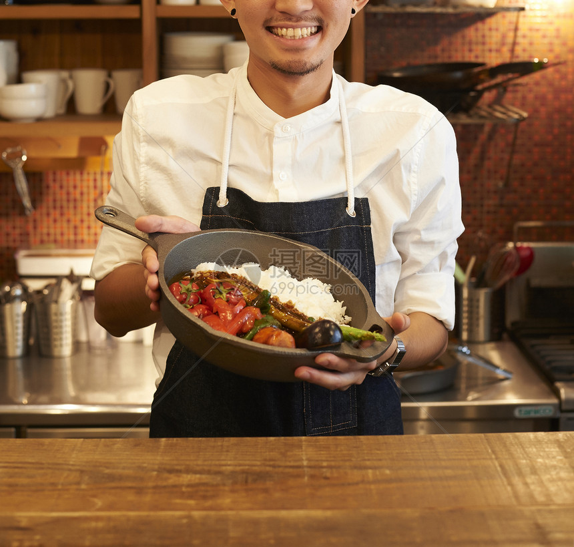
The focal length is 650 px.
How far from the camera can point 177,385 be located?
4.18ft

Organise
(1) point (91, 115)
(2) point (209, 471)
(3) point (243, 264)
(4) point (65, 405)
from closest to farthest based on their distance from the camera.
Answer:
1. (2) point (209, 471)
2. (3) point (243, 264)
3. (4) point (65, 405)
4. (1) point (91, 115)

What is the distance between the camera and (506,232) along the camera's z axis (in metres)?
2.59

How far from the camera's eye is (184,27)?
2270 mm

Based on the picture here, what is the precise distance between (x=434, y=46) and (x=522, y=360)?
1190 millimetres

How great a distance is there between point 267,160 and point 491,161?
4.89 feet

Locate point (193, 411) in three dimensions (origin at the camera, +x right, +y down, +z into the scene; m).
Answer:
(-0.18, 0.27, 1.27)

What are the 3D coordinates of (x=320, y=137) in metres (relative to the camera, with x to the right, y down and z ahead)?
(0.07, -0.27, 1.31)

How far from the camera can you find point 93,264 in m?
1.32

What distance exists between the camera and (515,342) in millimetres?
2486

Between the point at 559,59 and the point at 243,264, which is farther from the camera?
the point at 559,59

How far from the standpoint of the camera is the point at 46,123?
6.88ft

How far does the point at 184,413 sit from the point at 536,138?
188 centimetres

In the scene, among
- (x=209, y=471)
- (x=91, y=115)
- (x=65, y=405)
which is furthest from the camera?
(x=91, y=115)

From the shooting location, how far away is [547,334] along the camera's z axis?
2.44m

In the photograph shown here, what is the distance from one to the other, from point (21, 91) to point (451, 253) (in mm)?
1442

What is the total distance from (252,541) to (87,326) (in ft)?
6.36

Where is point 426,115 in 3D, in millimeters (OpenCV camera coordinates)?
(280, -317, 1306)

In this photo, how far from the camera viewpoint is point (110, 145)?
90.6 inches

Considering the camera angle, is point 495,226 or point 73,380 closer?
point 73,380

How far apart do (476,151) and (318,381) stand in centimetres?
187

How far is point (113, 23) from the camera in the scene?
2.31 m

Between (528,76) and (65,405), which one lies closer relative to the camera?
(65,405)
